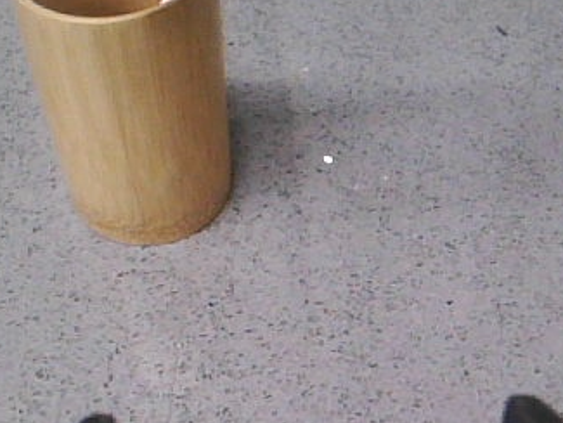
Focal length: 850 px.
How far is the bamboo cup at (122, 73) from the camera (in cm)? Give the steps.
Physical size ≈ 7.5 cm
Edge pixels: (42, 97), (222, 44)
Size in pixels = √((222 − 42)² + (97 − 44)²) = 188 px
Distance from the camera = focal length × physical size ÷ size in pixels = 850 × 7.5 ÷ 188 = 33.9 cm
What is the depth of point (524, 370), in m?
0.366
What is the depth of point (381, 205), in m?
0.424
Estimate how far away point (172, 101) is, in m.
0.337
